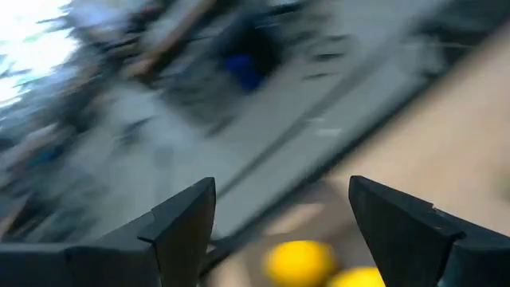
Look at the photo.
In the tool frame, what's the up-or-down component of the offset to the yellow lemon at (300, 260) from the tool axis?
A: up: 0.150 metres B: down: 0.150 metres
B
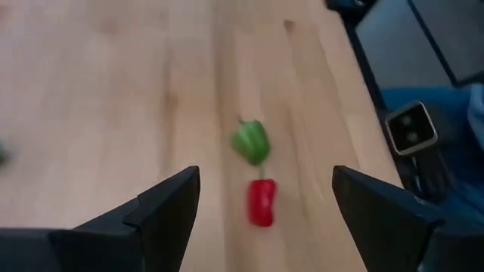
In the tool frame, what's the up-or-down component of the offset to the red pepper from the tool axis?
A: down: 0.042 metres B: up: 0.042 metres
A
